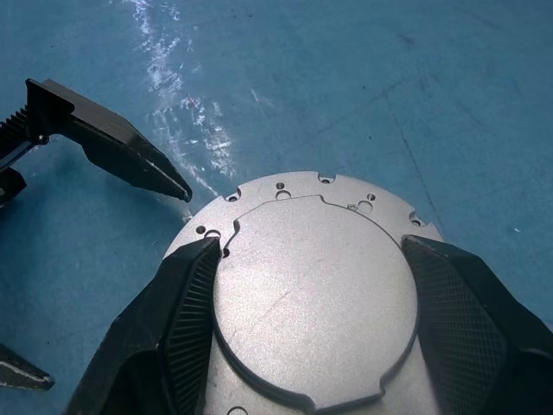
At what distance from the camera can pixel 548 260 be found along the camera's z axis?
146mm

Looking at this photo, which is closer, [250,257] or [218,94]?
[250,257]

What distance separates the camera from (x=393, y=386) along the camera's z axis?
3.24 inches

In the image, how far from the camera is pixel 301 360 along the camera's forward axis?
0.269 ft

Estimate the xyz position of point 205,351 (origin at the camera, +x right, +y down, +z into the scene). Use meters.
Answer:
(-0.016, 0.035, 0.084)

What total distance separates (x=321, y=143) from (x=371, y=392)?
0.125m

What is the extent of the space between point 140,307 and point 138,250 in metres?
0.084

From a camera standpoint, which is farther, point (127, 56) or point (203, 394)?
point (127, 56)

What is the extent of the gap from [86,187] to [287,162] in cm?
9.7

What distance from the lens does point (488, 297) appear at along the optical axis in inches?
2.72

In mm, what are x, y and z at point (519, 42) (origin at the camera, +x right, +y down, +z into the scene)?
(162, -107, 219)

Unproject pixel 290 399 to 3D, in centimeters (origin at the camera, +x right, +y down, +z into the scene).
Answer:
(0.5, 4.4, 7.9)

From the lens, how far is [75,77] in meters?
0.203

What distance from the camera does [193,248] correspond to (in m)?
0.093

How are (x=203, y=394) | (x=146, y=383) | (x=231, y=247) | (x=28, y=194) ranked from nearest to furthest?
(x=146, y=383), (x=203, y=394), (x=231, y=247), (x=28, y=194)

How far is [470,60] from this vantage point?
0.686 ft

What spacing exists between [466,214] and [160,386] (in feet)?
0.491

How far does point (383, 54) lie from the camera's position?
0.211 m

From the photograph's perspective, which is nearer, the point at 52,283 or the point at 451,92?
the point at 52,283

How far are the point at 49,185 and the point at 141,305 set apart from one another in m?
0.126

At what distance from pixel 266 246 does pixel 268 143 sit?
8.7 centimetres

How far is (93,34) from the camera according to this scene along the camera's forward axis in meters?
0.223

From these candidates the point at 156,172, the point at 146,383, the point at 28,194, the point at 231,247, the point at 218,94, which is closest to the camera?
the point at 146,383
